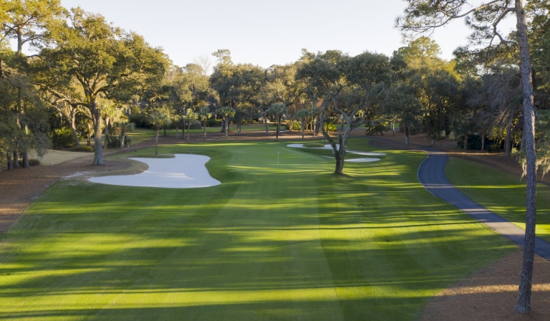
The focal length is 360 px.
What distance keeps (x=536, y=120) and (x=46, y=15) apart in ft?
106

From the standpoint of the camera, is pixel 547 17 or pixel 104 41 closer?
pixel 547 17

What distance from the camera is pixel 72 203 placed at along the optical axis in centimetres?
1906

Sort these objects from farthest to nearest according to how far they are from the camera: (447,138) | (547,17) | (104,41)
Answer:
1. (447,138)
2. (104,41)
3. (547,17)

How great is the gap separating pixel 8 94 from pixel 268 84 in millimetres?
51891

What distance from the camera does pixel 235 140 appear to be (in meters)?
64.5

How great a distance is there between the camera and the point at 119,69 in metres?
28.9

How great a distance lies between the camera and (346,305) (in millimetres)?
9508

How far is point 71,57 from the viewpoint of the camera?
89.2 feet

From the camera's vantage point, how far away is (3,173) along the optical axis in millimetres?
26875

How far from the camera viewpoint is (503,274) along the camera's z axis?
460 inches

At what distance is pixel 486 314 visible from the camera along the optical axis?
9.15 metres

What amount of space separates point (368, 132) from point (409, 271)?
62.0 meters

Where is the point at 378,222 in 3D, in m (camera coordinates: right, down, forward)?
(4.76, 2.85, 16.72)

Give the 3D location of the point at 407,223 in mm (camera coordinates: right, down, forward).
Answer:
(6066, 2910, 16672)

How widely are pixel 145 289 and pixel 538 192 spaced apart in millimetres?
25260

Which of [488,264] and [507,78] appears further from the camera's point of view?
[507,78]

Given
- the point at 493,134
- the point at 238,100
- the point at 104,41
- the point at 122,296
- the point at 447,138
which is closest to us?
the point at 122,296

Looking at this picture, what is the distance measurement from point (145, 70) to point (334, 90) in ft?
53.2

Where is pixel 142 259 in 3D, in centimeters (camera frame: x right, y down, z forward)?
(-455, 341, 1249)

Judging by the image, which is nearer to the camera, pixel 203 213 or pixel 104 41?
pixel 203 213

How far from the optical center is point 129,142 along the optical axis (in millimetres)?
54750

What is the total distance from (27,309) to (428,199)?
2017cm
